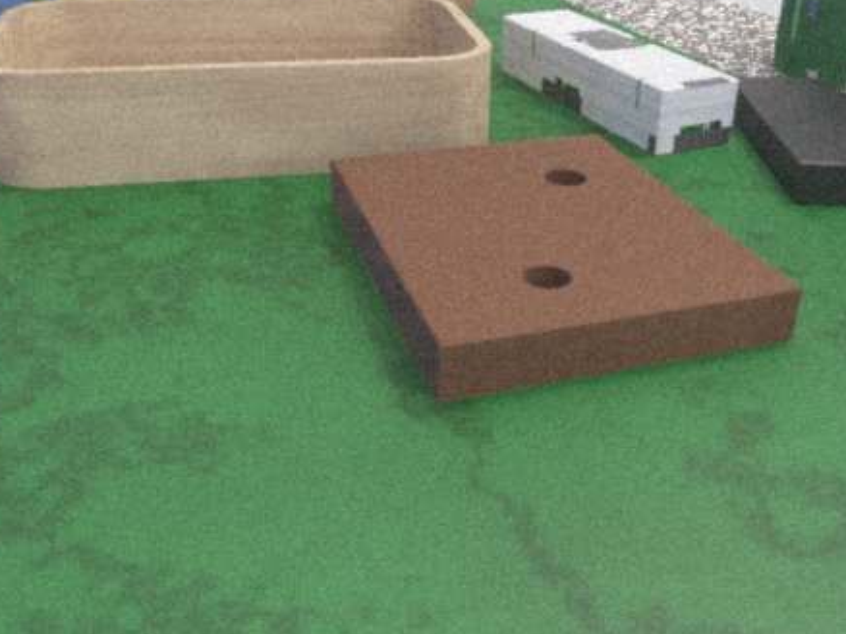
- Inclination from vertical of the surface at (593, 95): 0 deg
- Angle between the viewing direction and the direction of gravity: 59 deg
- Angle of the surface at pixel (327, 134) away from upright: 0 deg
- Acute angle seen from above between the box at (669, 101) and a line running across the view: 66 deg
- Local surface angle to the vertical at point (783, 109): 90 deg
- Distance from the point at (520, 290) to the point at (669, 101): 13.8cm
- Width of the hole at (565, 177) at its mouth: 1.3cm
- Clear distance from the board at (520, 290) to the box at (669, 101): 2.9cm
